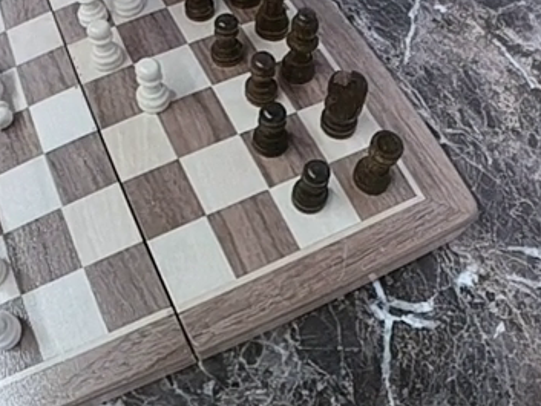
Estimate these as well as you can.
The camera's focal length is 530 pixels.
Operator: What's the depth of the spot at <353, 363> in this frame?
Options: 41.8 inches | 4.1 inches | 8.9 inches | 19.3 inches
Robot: 8.9 inches
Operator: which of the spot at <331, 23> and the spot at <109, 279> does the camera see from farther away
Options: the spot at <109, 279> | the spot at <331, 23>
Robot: the spot at <331, 23>
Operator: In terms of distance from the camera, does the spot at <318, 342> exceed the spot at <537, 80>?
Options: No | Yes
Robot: No
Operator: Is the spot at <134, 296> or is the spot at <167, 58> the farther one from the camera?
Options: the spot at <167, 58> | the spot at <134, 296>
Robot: the spot at <167, 58>
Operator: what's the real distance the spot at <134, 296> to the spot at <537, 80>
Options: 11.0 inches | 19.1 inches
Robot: 11.0 inches
